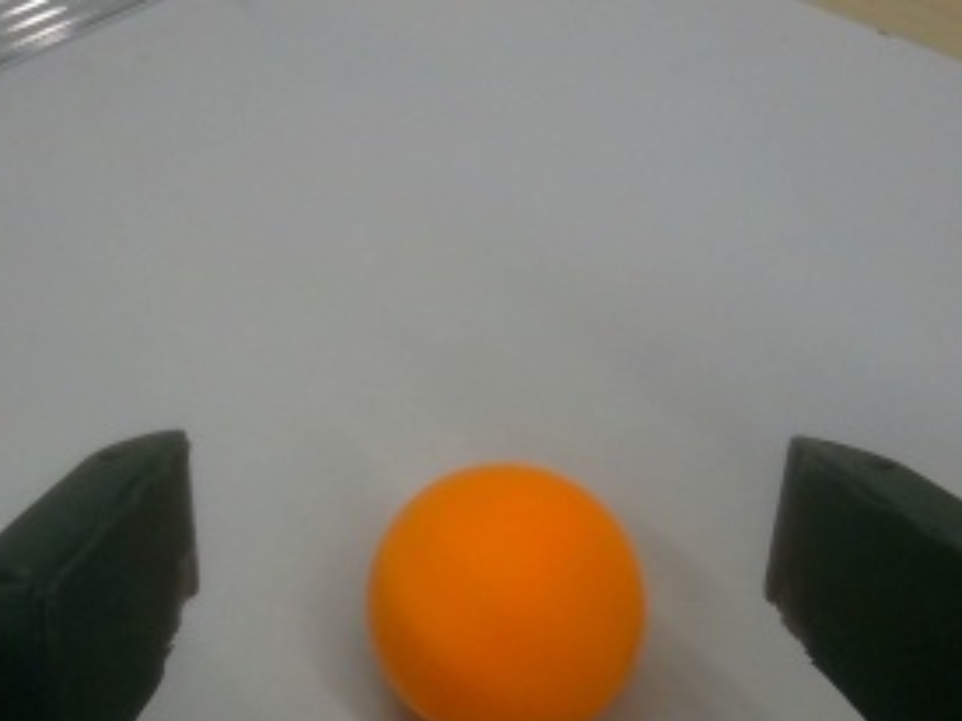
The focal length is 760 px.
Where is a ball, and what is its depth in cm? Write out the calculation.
Pixel: (508, 600)
Endpoints: (374, 623), (644, 589)
Size in pixels = sqrt((644 - 374)^2 + (623 - 589)^2) = 272 px
Real size ≈ 3.8 cm
Distance from the camera = focal length * real size / size in pixels = 760 * 3.8 / 272 = 10.6 cm
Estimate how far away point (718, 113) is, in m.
0.214
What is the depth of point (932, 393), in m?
0.158
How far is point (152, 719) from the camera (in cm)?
12.9
